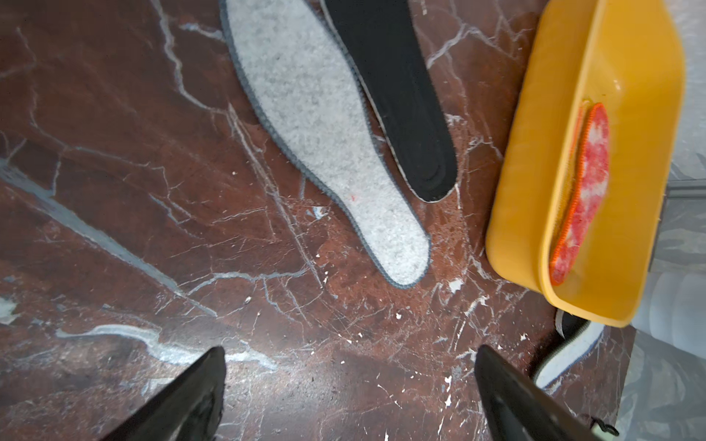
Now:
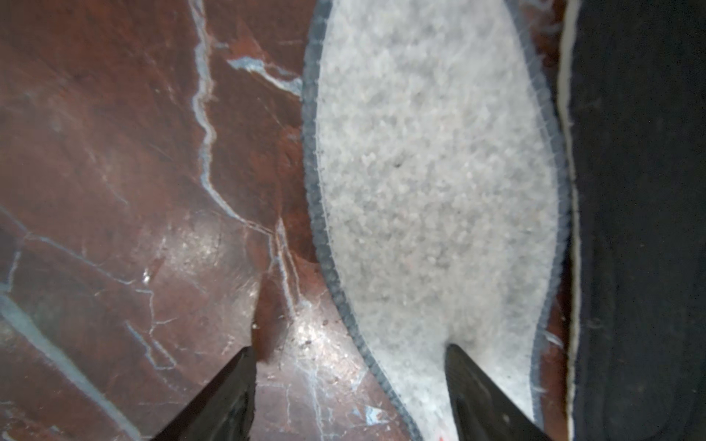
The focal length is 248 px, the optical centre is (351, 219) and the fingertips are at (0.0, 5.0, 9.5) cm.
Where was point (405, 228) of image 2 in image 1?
[292, 87]
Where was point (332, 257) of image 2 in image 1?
[264, 112]
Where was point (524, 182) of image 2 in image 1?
[331, 59]
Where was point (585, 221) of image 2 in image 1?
[360, 68]
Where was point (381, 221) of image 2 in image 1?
[280, 86]
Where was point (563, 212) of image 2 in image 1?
[350, 67]
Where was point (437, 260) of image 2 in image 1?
[312, 100]
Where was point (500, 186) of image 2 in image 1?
[323, 63]
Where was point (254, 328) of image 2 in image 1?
[234, 174]
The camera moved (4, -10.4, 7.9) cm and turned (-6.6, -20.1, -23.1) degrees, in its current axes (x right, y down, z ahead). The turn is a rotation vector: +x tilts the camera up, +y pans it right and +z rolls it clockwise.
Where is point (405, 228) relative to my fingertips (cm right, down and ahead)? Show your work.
In image 1: (292, 87)
Lens distortion: small, but non-square pixels can throw off triangulation
Estimated depth ≈ 8.0 cm
Right of the camera = (x - centre x) * depth / focal length = (405 - 351) * 8.0 / 248 = 1.7 cm
Down from the camera = (y - centre y) * depth / focal length = (228 - 219) * 8.0 / 248 = 0.3 cm
From the fingertips = (right, down, depth) - fingertips = (1.7, 0.3, 8.0) - (0.0, 5.0, 9.5) = (1.7, -4.7, -1.5) cm
Between the fingers? no
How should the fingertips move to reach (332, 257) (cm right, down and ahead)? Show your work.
In image 1: (264, 112)
Lens distortion: small, but non-square pixels can throw off triangulation
Estimated depth ≈ 8.3 cm
Right of the camera = (x - centre x) * depth / focal length = (332 - 351) * 8.3 / 248 = -0.6 cm
Down from the camera = (y - centre y) * depth / focal length = (257 - 219) * 8.3 / 248 = 1.3 cm
From the fingertips = (right, down, depth) - fingertips = (-0.6, 1.3, 8.3) - (0.0, 5.0, 9.5) = (-0.6, -3.7, -1.2) cm
Between the fingers? no
